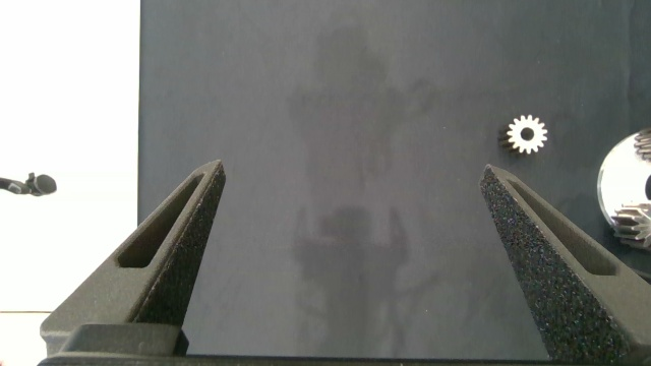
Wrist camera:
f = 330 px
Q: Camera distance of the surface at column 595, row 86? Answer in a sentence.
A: Relative to the camera, the surface at column 595, row 86 sits at a depth of 38.1 cm.
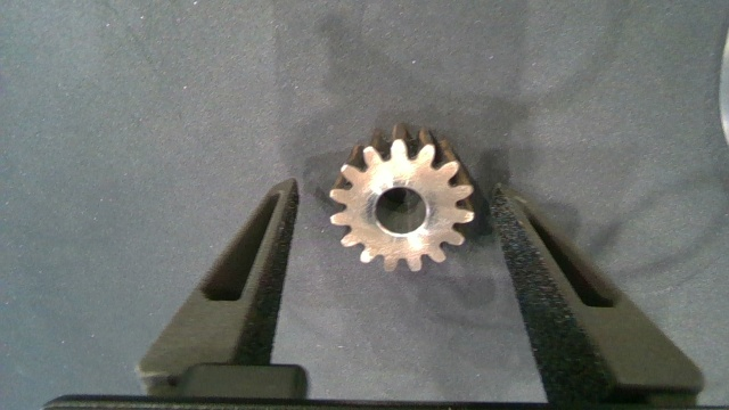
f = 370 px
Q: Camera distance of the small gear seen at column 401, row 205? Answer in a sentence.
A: Relative to the camera, the small gear seen at column 401, row 205 sits at a depth of 12.7 cm.
